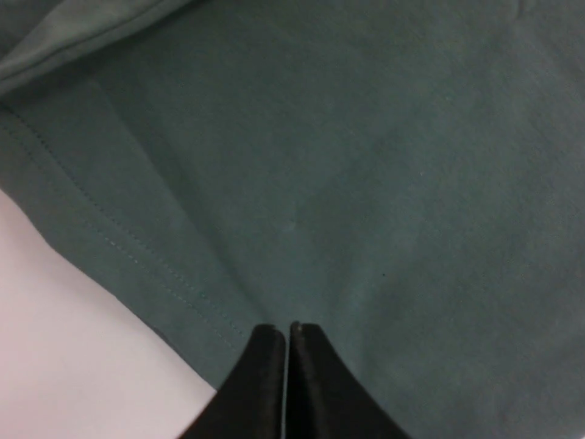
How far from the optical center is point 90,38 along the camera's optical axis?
0.179 metres

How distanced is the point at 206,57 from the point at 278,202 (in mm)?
55

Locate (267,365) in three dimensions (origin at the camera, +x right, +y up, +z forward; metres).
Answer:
(-0.004, -0.025, 0.094)

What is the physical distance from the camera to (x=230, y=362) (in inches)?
7.81

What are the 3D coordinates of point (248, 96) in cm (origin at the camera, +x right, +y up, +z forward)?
(-1.5, 4.2, 18.6)

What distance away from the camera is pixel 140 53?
18.6cm

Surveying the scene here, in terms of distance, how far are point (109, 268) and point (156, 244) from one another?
18 millimetres

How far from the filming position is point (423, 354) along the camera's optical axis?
19.8 centimetres

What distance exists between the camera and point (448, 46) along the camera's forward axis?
7.14 inches

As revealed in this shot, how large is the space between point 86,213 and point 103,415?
78 mm

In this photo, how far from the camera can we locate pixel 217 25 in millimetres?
184

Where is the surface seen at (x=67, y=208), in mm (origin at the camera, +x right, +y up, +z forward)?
(-77, 4, 187)

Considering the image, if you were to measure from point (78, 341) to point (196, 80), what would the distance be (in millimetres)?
104

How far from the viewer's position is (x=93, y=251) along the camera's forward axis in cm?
18.9

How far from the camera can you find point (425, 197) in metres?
0.187

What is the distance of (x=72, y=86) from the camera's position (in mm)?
188

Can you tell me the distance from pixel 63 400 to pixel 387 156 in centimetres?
15.0

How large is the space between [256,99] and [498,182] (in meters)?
0.085
